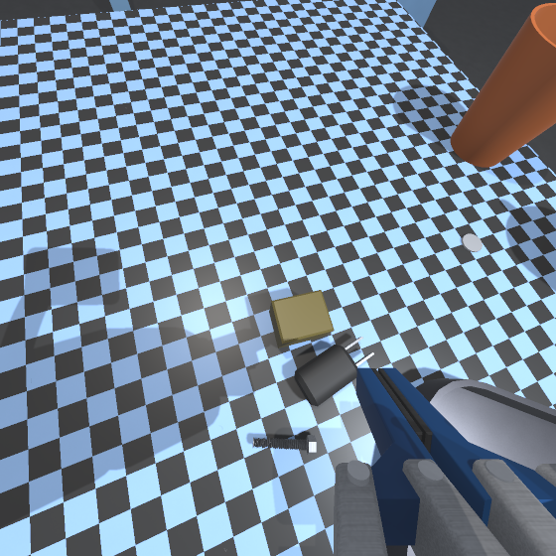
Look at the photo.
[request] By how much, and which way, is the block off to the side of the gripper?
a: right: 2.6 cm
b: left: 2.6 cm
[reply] b
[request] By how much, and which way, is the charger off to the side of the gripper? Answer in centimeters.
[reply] Left: 0.7 cm
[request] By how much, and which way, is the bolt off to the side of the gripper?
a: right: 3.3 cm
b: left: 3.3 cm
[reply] b
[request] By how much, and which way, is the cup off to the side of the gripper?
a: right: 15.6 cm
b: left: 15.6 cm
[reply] a
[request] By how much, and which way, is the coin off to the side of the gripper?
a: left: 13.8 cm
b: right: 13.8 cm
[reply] b
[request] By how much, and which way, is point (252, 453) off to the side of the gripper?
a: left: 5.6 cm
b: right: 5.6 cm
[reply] a
